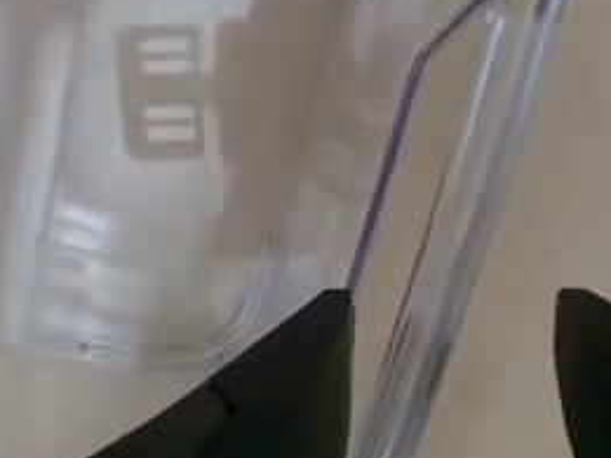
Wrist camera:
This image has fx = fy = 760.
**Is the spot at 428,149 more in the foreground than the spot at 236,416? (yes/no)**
no

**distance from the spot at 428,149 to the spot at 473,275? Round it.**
4 cm

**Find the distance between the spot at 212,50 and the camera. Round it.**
18 cm

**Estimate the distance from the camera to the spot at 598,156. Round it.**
19 cm

